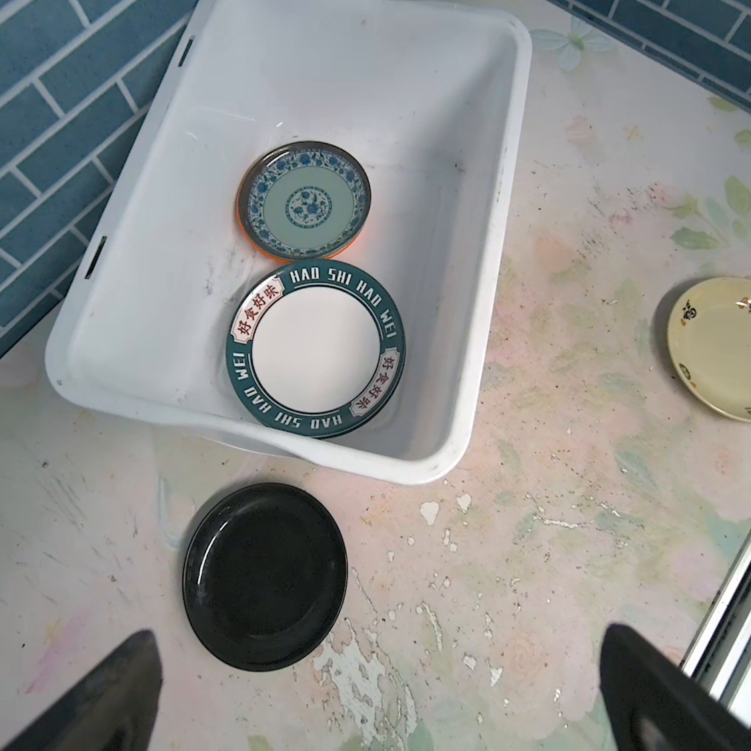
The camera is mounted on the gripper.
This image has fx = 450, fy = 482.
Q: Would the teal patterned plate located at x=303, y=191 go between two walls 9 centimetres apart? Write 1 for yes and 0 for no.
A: 0
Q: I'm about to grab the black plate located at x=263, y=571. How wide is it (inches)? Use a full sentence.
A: Edge to edge, the black plate located at x=263, y=571 spans 5.9 inches.
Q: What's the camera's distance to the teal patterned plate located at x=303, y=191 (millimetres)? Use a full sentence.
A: Along the camera's viewing axis, the teal patterned plate located at x=303, y=191 is 509 millimetres out.
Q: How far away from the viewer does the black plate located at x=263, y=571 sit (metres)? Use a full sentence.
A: The black plate located at x=263, y=571 appears at a camera distance of 0.416 metres.
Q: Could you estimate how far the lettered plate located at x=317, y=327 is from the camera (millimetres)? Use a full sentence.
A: The lettered plate located at x=317, y=327 lies at roughly 468 millimetres from the camera.
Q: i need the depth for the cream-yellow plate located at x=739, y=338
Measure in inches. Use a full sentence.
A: The cream-yellow plate located at x=739, y=338 appears at a camera distance of 18.9 inches.
